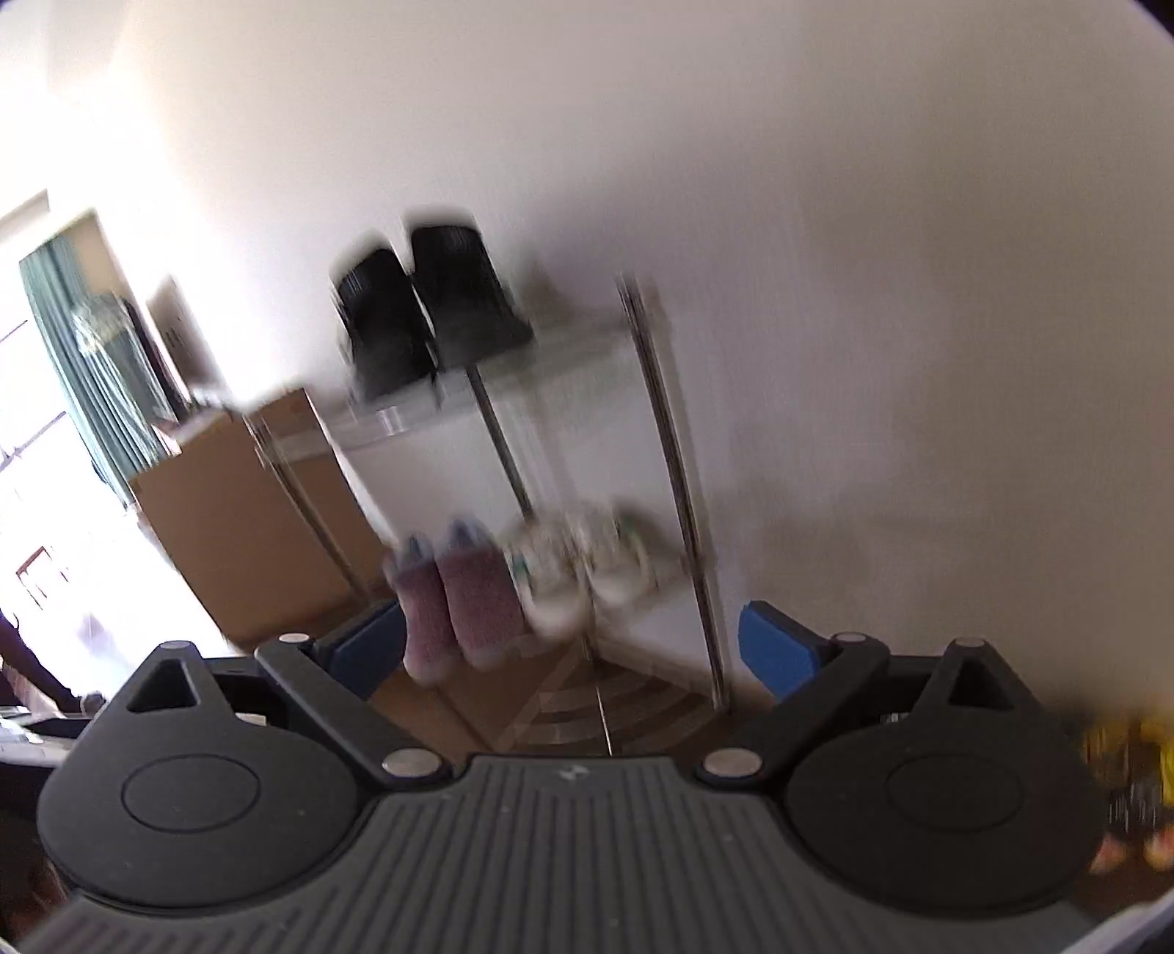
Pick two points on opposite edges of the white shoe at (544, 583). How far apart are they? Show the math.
True size ≈ 10.1 cm
Opposite edges: (518, 593), (582, 570)
Apparent size = √((582 − 518)² + (593 − 570)²) = 68 px
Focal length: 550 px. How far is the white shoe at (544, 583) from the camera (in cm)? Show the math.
Distance from the camera = focal length × true size / apparent size = 550 × 10.1 / 68 = 81.7 cm
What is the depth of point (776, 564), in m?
0.759
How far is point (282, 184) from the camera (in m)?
0.986
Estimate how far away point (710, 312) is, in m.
0.601
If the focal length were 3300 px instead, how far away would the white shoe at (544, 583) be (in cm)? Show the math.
Distance from the camera = focal length × true size / apparent size = 3300 × 10.1 / 68 = 490.1 cm
